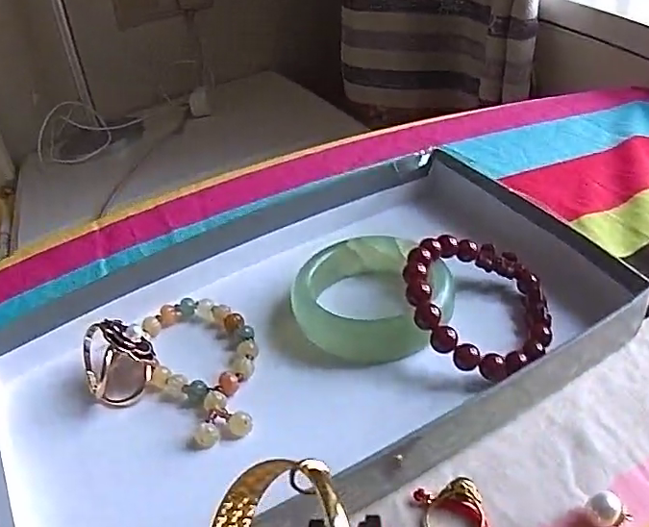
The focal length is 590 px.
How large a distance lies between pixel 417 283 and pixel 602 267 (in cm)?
9.8

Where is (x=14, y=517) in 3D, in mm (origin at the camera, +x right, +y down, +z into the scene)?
(-129, 97, 202)

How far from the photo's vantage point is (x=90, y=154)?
90.5 centimetres

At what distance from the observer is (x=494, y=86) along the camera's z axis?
0.73 m

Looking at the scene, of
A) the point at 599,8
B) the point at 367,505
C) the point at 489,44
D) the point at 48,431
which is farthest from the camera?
the point at 489,44

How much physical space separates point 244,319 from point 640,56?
0.55 m

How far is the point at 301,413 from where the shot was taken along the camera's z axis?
245 millimetres

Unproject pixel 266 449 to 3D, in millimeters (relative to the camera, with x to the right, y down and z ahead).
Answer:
(-24, 75, 231)

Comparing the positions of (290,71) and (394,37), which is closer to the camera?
(394,37)

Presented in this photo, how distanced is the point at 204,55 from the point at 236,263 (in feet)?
2.85

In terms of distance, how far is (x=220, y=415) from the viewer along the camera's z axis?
0.788 ft

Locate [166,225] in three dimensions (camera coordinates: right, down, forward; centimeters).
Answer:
(-10.5, -2.8, 39.2)

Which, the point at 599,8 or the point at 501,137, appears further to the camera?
the point at 599,8

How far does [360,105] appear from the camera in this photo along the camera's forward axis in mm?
929

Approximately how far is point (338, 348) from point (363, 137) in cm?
24.9

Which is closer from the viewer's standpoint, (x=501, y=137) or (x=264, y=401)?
(x=264, y=401)

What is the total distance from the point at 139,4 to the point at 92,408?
933 millimetres

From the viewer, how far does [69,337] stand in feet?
0.96

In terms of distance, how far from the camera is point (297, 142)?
0.84 meters

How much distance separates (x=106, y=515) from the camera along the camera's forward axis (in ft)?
0.69

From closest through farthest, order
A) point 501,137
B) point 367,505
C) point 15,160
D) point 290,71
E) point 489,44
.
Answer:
point 367,505 → point 501,137 → point 489,44 → point 15,160 → point 290,71

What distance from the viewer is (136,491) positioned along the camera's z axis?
0.22 meters

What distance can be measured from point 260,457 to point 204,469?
0.077 feet
